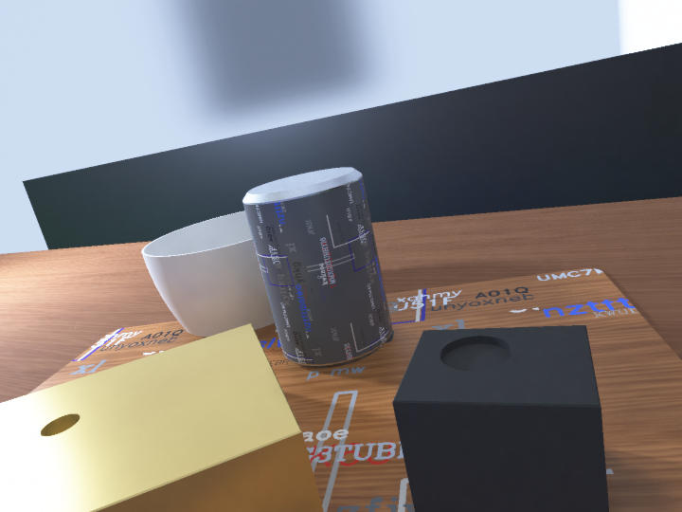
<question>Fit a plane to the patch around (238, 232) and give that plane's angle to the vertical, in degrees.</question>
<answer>6°</answer>
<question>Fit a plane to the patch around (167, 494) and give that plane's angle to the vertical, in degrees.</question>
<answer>0°</answer>
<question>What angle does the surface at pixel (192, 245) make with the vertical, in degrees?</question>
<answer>5°</answer>
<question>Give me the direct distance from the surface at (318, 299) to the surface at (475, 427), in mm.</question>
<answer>147 mm</answer>
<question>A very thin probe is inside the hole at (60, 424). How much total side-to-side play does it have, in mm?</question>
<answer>16 mm</answer>
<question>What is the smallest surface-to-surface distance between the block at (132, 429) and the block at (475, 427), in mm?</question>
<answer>34 mm</answer>
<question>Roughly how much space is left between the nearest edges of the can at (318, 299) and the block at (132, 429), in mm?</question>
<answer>23 mm</answer>
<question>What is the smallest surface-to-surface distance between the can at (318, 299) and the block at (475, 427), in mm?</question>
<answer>88 mm</answer>
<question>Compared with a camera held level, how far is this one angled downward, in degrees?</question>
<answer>16°</answer>
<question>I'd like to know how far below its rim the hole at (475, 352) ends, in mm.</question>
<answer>3 mm</answer>
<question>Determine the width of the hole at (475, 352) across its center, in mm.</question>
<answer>25 mm</answer>
